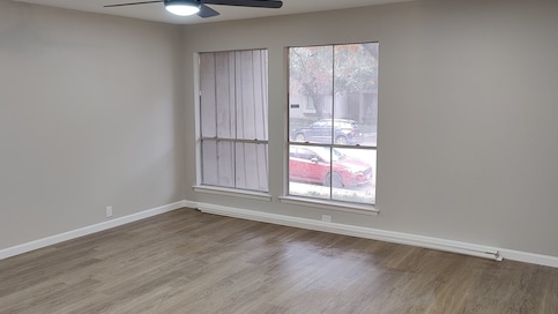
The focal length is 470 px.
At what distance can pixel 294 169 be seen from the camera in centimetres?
600

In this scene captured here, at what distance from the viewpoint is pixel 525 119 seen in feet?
14.7

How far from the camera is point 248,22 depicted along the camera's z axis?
5.91 metres

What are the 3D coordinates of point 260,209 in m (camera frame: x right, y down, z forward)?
(-0.25, 0.69, 6.18)

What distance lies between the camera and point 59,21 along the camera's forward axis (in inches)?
198

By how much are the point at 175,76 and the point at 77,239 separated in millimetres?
2537

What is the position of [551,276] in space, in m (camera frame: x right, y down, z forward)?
(2.43, 1.07, 4.24)

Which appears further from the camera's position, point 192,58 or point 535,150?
point 192,58

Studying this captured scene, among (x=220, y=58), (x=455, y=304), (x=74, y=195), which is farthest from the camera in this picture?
(x=220, y=58)

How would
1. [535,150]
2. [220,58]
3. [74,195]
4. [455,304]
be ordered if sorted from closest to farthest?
[455,304] → [535,150] → [74,195] → [220,58]

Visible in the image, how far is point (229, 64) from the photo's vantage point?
6.33 m

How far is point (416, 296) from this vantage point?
3854mm

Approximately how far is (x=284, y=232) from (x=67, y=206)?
252 cm

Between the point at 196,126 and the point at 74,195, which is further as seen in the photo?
the point at 196,126

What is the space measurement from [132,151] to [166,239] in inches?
53.2

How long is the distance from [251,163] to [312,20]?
2049 millimetres

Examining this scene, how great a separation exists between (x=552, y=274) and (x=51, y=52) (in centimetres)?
543

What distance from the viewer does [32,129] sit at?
16.0ft

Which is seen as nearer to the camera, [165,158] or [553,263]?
[553,263]

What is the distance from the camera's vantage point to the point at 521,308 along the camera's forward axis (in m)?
3.62

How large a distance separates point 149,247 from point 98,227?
96cm

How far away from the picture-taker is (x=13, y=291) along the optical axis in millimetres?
3952

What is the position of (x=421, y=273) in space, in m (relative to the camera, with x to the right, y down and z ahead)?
(1.30, 1.07, 4.34)
